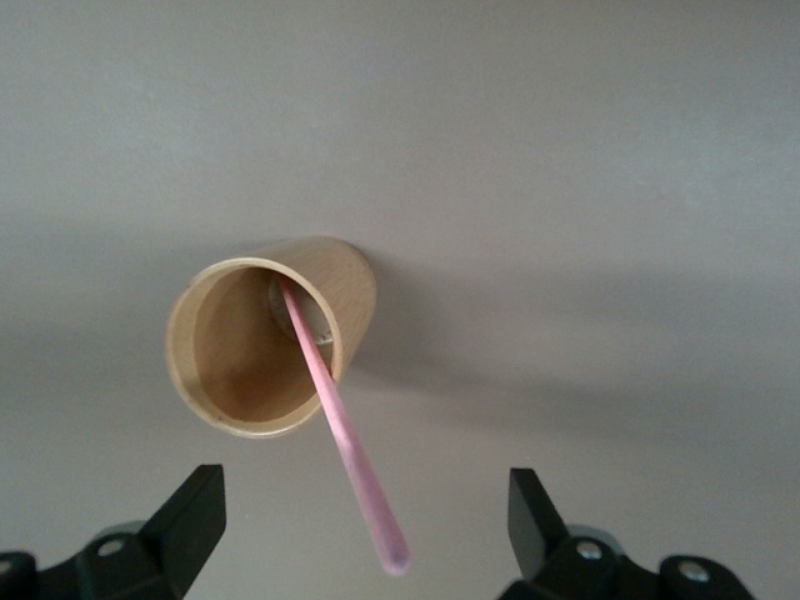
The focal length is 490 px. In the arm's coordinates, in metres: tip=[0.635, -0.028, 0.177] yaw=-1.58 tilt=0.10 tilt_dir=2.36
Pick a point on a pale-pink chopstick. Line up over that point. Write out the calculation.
Pale-pink chopstick: at (381, 524)
Spot straight below the gripper: (371, 478)
Offset right in the image ≈ 0.005 m
Offset up in the image ≈ -0.004 m
Image right, in the arm's axes = (cos(yaw), sin(yaw)) = (cos(-1.58), sin(-1.58)) = (-0.009, -1.000)
Image up, in the arm's axes = (-sin(yaw), cos(yaw)) = (1.000, -0.009)
Move = offset right * image right + offset up * image up = 0.005 * (-0.009, -1.000) + (-0.004) * (1.000, -0.009) = (-0.004, -0.005) m
Target = tip + move = (0.635, -0.028) + (-0.004, -0.005) = (0.631, -0.033) m
Length of the move = sqrt((-0.004)^2 + (-0.005)^2) = 0.006 m
Already lined up (within 0.02 m)? 0.006 < 0.02, so yes
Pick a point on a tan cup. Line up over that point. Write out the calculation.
Tan cup: at (234, 356)
Spot straight below the gripper: (371, 478)
Offset right in the image ≈ -0.088 m
Offset up in the image ≈ 0.010 m
Image right, in the arm's axes = (cos(yaw), sin(yaw)) = (cos(-1.58), sin(-1.58)) = (-0.009, -1.000)
Image up, in the arm's axes = (-sin(yaw), cos(yaw)) = (1.000, -0.009)
Move = offset right * image right + offset up * image up = -0.088 * (-0.009, -1.000) + 0.010 * (1.000, -0.009) = (0.011, 0.088) m
Target = tip + move = (0.635, -0.028) + (0.011, 0.088) = (0.646, 0.060) m
Length of the move = sqrt(0.011^2 + 0.088^2) = 0.089 m
Already lined up (within 0.02 m)? 0.089 >= 0.02, so no
